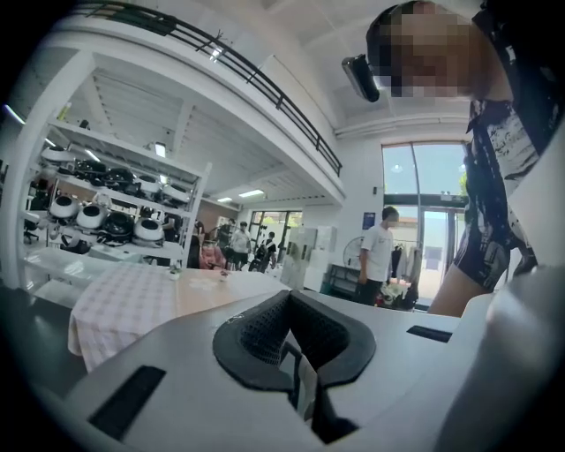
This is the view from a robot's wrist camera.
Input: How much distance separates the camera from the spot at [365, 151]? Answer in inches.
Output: 140.1 in
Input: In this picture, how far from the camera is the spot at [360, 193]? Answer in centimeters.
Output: 345.4 cm
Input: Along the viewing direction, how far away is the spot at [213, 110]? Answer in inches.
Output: 46.7 in
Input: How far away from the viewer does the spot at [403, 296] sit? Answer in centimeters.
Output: 217.8 cm
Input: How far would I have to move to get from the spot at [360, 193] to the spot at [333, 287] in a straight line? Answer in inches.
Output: 105.7 in
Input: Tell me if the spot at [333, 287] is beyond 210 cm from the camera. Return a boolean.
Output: true
